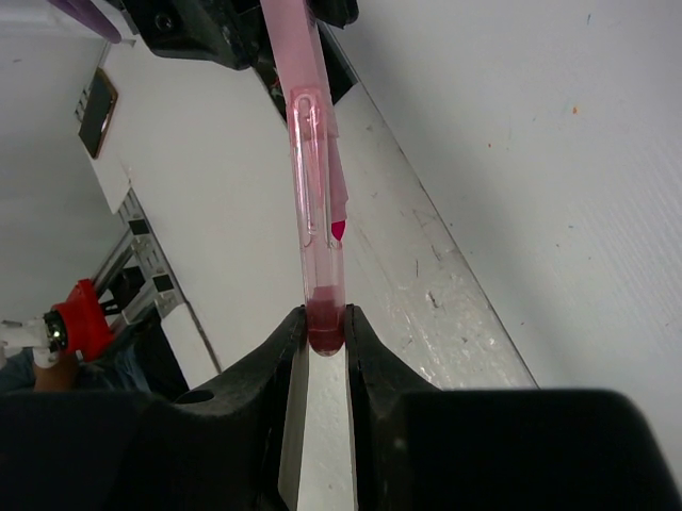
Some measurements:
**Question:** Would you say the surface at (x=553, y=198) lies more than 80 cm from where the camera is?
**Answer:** No

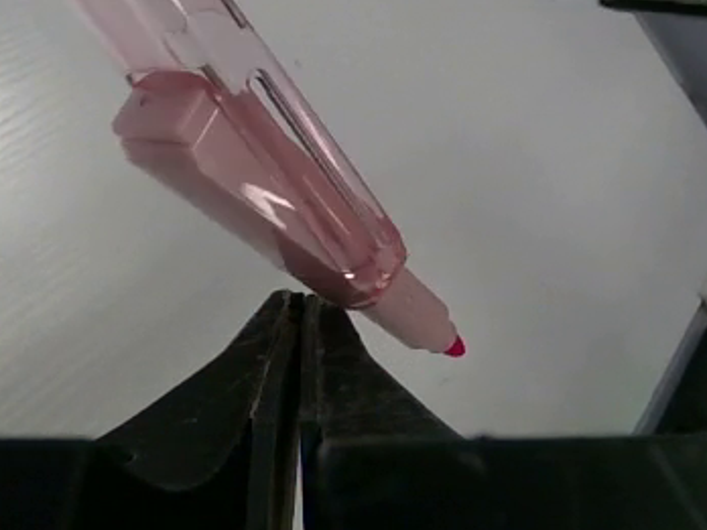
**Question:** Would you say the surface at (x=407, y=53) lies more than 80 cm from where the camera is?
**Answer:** No

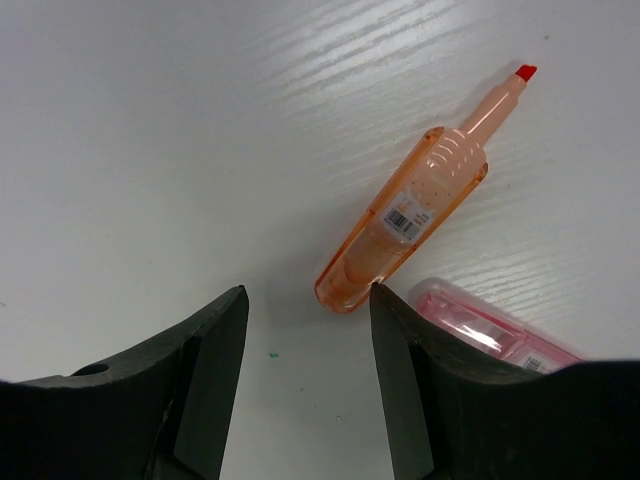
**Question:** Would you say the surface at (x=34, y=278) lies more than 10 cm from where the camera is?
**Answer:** Yes

